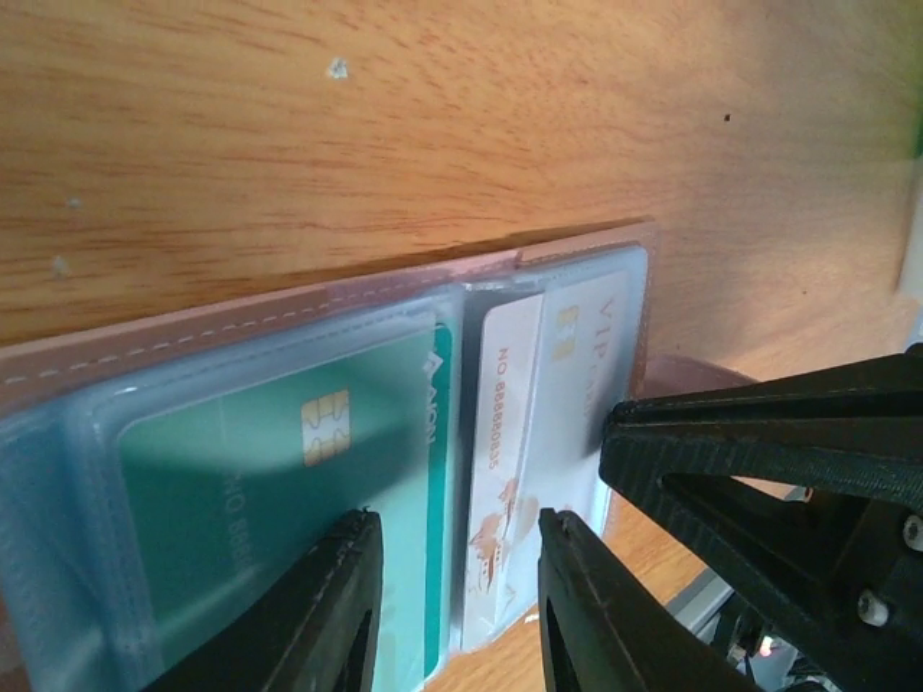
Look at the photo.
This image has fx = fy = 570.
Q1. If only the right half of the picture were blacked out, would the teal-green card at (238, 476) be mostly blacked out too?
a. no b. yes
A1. a. no

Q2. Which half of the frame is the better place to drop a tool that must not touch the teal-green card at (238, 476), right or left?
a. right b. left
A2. a. right

